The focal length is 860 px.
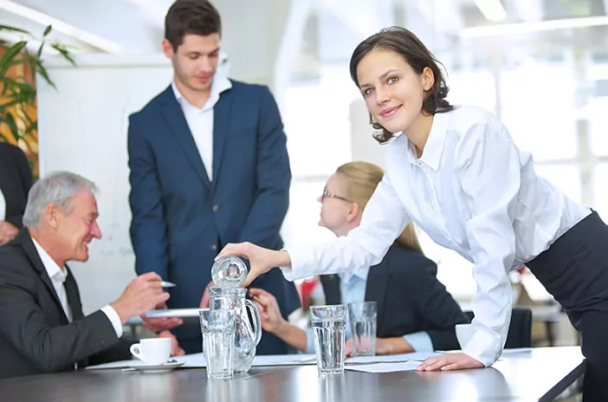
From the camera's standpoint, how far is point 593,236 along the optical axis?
72.2 inches

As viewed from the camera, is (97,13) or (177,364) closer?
(177,364)

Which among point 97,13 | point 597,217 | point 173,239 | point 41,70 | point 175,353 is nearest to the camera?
point 597,217

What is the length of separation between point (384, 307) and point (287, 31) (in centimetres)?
459

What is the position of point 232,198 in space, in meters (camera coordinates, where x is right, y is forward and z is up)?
(-0.24, 2.94, 0.01)

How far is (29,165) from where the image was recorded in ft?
10.7

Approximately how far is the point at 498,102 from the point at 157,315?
589 centimetres

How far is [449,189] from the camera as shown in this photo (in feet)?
5.96

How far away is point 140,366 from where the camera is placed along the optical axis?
197cm

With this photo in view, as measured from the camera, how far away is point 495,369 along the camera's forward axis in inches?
64.6

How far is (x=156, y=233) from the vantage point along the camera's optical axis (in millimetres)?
2875

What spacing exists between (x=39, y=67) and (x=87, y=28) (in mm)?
2923

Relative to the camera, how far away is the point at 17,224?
3.06 meters

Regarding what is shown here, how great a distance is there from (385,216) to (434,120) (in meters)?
0.31

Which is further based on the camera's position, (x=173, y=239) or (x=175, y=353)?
(x=173, y=239)

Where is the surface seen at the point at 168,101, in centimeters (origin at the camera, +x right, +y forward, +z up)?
(-48, 306, 35)

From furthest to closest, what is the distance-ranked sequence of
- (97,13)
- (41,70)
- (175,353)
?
(97,13)
(41,70)
(175,353)

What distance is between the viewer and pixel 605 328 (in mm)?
1781

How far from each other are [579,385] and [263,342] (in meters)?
1.16

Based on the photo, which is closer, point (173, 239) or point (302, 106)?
point (173, 239)

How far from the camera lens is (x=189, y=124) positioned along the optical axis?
10.1ft

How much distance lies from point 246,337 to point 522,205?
2.11 ft

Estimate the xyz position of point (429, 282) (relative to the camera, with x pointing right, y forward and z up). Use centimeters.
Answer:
(37, 257, -24)
